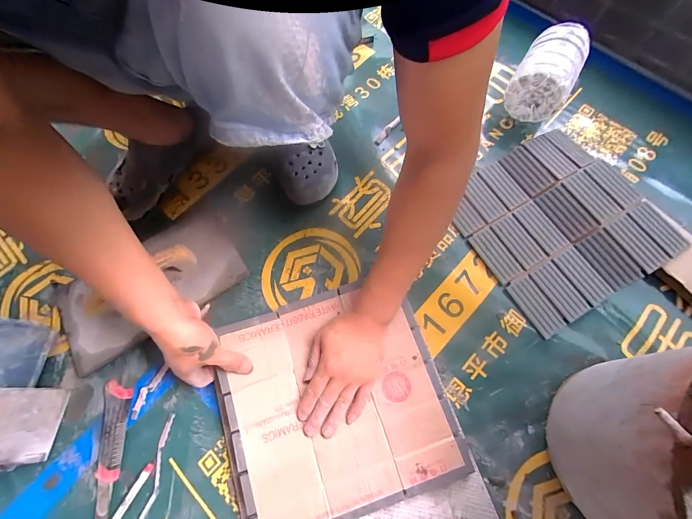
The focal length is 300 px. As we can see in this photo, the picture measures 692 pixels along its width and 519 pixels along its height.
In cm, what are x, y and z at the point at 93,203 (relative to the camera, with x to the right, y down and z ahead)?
(-24.8, -5.5, 29.7)

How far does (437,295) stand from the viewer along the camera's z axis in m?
0.502

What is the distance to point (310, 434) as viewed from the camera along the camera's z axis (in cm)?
41.1

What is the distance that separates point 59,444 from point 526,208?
2.707ft

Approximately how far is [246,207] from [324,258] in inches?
6.96

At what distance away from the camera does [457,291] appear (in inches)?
19.62

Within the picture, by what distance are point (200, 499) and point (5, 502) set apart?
0.924 feet

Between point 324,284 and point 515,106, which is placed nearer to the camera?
point 324,284

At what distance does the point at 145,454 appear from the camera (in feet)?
1.427

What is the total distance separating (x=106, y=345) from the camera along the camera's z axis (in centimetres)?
47.7

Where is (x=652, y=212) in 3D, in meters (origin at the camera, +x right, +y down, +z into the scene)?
(0.490, -0.076, 0.483)

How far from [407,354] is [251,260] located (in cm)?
30.0

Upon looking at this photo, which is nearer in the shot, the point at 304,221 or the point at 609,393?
the point at 609,393

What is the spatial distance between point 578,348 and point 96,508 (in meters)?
0.725

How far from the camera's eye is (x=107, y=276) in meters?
0.301

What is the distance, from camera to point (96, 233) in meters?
0.297

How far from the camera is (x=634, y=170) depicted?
0.539 m

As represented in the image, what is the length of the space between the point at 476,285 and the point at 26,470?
0.733 metres

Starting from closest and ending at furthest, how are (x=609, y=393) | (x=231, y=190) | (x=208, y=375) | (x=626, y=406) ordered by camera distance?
1. (x=626, y=406)
2. (x=609, y=393)
3. (x=208, y=375)
4. (x=231, y=190)

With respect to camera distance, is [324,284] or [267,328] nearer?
[267,328]

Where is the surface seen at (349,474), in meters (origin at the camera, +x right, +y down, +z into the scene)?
(0.005, 0.285, 0.400)

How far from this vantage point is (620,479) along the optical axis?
27.7 centimetres

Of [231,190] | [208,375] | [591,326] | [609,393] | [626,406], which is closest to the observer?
[626,406]
